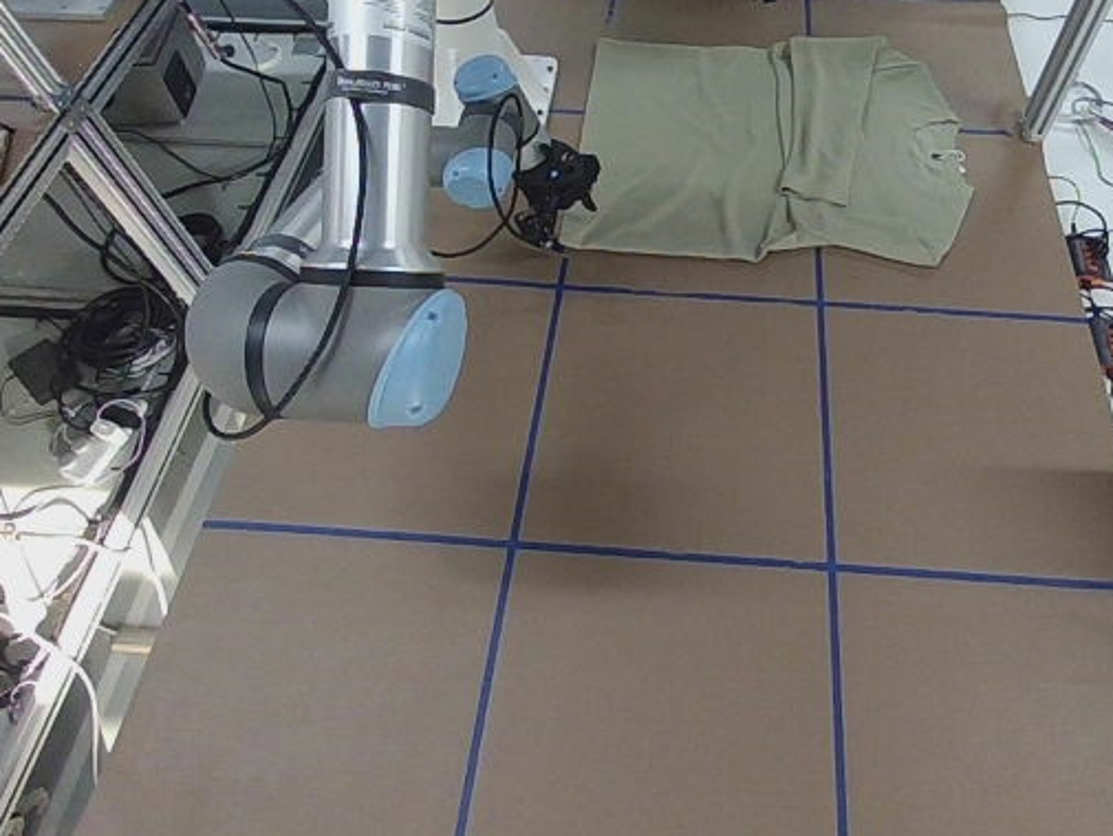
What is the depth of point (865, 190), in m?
1.365
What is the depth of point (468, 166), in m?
0.960
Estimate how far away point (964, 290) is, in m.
1.255
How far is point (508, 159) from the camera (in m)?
1.000
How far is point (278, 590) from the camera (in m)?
0.987
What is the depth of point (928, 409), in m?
1.137
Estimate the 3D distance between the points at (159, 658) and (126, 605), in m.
1.066
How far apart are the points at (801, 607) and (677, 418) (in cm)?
29.5
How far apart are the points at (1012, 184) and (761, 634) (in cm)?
87.4
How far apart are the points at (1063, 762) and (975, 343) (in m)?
0.543
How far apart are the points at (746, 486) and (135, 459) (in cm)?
153.5
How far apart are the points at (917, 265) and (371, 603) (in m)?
0.907
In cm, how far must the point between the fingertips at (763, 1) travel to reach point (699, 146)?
26.2
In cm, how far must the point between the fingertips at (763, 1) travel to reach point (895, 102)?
34.0
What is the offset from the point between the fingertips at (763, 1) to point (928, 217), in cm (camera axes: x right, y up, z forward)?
27.3, -34.8, 1.7
